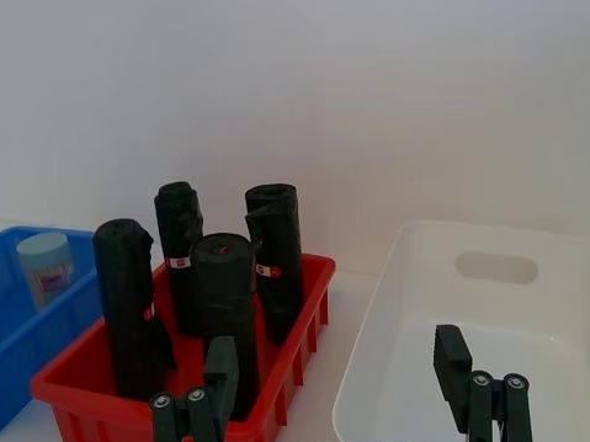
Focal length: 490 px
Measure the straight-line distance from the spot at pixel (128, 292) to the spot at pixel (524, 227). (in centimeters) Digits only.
41.6
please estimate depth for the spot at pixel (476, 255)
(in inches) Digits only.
19.1
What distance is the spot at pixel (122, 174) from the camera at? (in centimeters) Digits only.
68.7
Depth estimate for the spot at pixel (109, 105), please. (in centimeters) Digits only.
64.5
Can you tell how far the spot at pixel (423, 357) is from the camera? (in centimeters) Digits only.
46.8
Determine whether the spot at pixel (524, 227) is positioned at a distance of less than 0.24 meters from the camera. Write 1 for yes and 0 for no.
0
